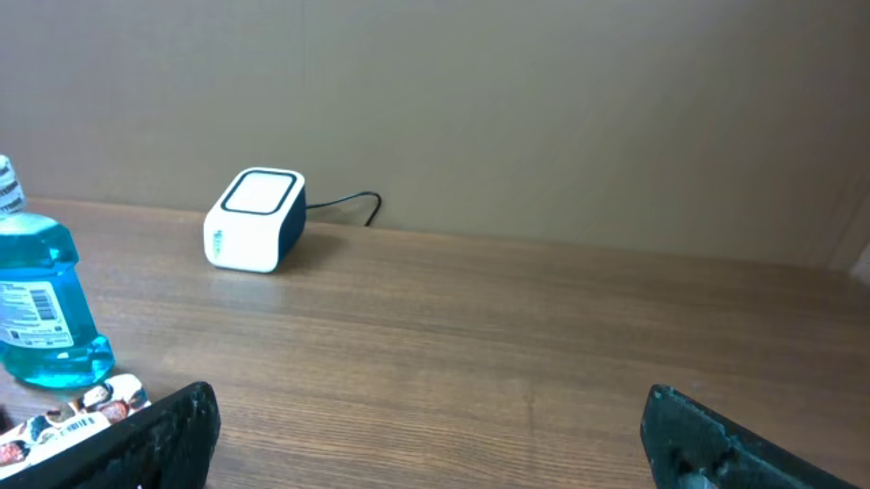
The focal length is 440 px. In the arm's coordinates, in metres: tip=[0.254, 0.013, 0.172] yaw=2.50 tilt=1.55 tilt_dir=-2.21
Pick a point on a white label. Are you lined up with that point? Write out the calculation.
White label: at (34, 328)
Where the gripper would land, going straight down: below the image
Gap right in the image: about -0.272 m
Gap up in the image: about 0.180 m
Image right, in the arm's axes = (cos(yaw), sin(yaw)) = (cos(2.50), sin(2.50)) = (-0.801, 0.598)
Image up, in the arm's axes = (-sin(yaw), cos(yaw)) = (-0.598, -0.801)
Move = gap right * image right + gap up * image up = -0.272 * (-0.801, 0.598) + 0.180 * (-0.598, -0.801) = (0.110, -0.307) m
Target = tip + move = (0.254, 0.013) + (0.110, -0.307) = (0.364, -0.294) m
Length of the move = sqrt(0.110^2 + (-0.307)^2) = 0.326 m
Lined up (within 0.02 m)? 0.326 >= 0.02, so no
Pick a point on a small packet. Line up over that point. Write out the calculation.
Small packet: at (59, 428)
Where the gripper would land, going straight down: below the image
Gap right in the image: about -0.223 m
Gap up in the image: about 0.126 m
Image right, in the arm's axes = (cos(yaw), sin(yaw)) = (cos(2.50), sin(2.50)) = (-0.801, 0.598)
Image up, in the arm's axes = (-sin(yaw), cos(yaw)) = (-0.598, -0.801)
Move = gap right * image right + gap up * image up = -0.223 * (-0.801, 0.598) + 0.126 * (-0.598, -0.801) = (0.103, -0.234) m
Target = tip + move = (0.254, 0.013) + (0.103, -0.234) = (0.357, -0.221) m
Length of the move = sqrt(0.103^2 + (-0.234)^2) = 0.256 m
Lined up to begin with (within 0.02 m)? 0.256 >= 0.02, so no
